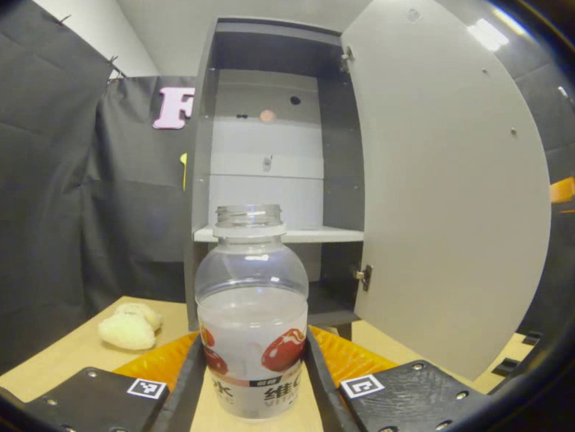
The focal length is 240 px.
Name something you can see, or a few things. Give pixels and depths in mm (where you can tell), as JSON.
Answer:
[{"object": "open cabinet door", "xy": [445, 182], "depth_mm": 288}, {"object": "desk", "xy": [72, 352]}, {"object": "red-fruit label", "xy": [252, 323], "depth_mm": 97}, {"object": "tall dark cabinet", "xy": [277, 161], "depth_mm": 740}]

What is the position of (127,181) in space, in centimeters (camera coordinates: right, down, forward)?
(-77.9, -19.0, 93.9)

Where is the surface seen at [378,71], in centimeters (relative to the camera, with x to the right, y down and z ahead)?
(21.6, -34.6, 39.0)

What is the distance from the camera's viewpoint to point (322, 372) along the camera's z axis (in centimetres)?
9.1

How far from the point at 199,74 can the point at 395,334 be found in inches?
27.99

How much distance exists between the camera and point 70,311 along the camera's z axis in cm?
63.4

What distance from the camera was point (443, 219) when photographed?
293mm

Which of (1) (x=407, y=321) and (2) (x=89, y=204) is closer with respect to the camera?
(1) (x=407, y=321)

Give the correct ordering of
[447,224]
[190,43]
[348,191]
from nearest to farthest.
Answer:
[447,224] → [348,191] → [190,43]

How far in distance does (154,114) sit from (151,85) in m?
0.29

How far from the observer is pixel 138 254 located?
97.6 cm

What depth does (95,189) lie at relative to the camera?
87.6 centimetres

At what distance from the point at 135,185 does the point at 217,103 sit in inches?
25.47

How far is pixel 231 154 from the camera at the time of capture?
27.37 inches

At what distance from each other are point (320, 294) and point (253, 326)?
22.35 inches

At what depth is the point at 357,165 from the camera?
0.55 metres

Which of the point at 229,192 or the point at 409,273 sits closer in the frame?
the point at 409,273

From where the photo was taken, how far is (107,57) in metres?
0.85
